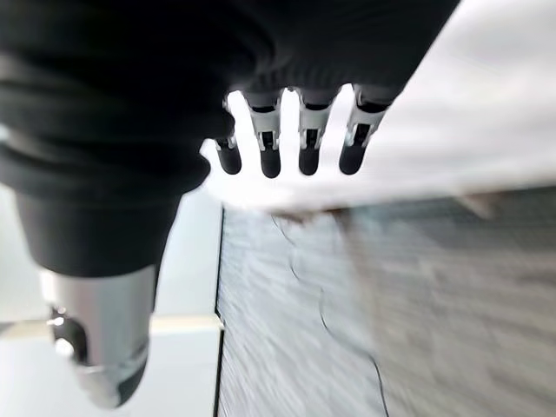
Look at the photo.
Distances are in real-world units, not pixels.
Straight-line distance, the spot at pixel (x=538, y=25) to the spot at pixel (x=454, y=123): 3 inches.
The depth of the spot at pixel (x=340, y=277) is 41 inches.
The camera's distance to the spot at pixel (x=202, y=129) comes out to 3 inches.
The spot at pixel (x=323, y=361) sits 43 inches from the camera.
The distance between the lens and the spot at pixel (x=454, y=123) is 7 inches.
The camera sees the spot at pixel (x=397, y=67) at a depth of 3 inches.
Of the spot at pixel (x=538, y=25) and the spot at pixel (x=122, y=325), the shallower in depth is the spot at pixel (x=122, y=325).
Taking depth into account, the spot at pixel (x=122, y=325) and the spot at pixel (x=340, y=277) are 41 inches apart.
